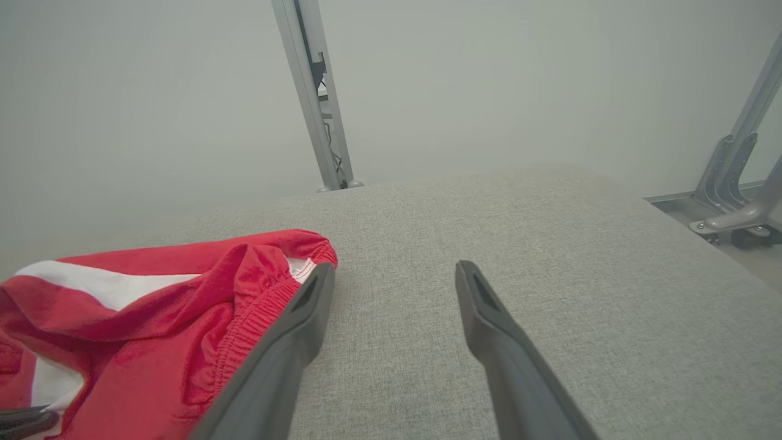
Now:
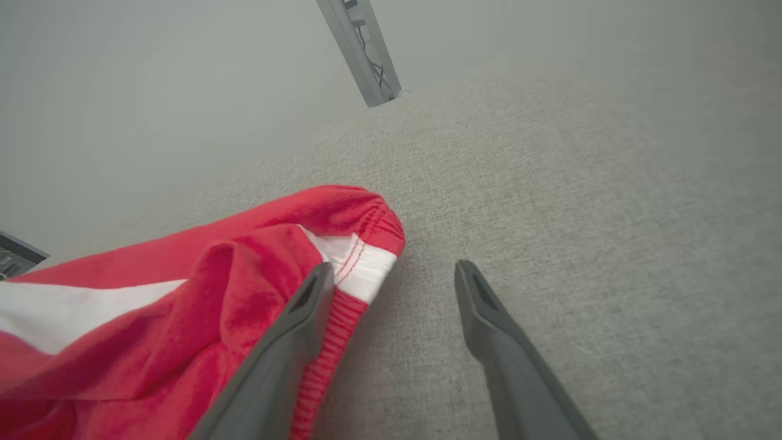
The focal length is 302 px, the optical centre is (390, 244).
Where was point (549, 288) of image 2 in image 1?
[408, 301]
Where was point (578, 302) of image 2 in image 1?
[419, 308]
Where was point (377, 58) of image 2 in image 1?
[338, 153]
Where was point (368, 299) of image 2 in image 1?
hidden
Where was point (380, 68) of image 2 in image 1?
[339, 159]
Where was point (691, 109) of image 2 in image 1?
[497, 229]
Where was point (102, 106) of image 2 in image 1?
[81, 130]
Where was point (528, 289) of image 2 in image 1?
[398, 301]
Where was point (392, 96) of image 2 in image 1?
[345, 182]
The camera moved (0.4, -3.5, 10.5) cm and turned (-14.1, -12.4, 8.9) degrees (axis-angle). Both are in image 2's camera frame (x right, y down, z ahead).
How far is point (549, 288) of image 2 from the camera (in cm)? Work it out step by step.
In image 1: (408, 301)
Lens distortion: small
Without the rotation = (408, 301) rotated by (14.1, 12.4, -8.9) degrees = (478, 218)
Shift in x = 478 - 549 = -71 px
Pixels from centre = 478 - 390 = 88 px
Depth = (focal length * move right - pixels from centre * move ahead) / shift = (302 * 0.4 - 88 * 10.5) / (-71) = (120.8 - 924) / (-71) = -803.2 / (-71) = 11.3 cm
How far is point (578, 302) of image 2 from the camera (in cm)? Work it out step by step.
In image 1: (419, 308)
Lens distortion: small
Without the rotation = (419, 308) rotated by (14.1, 12.4, -8.9) degrees = (490, 223)
Shift in x = 490 - 578 = -88 px
Pixels from centre = 490 - 390 = 100 px
Depth = (focal length * move right - pixels from centre * move ahead) / shift = (302 * 0.4 - 100 * 10.5) / (-88) = (120.8 - 1050) / (-88) = -929.2 / (-88) = 10.6 cm
